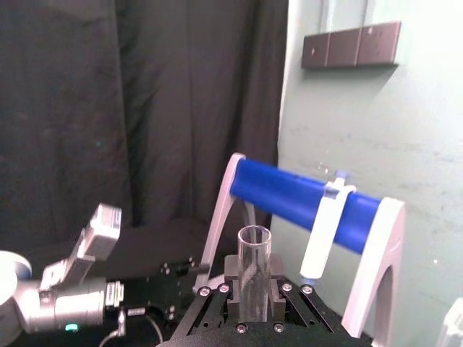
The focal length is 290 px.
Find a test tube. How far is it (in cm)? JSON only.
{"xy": [255, 238], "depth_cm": 14.3}
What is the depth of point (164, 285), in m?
0.401
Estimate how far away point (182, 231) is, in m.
0.820
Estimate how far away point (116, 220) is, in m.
0.295
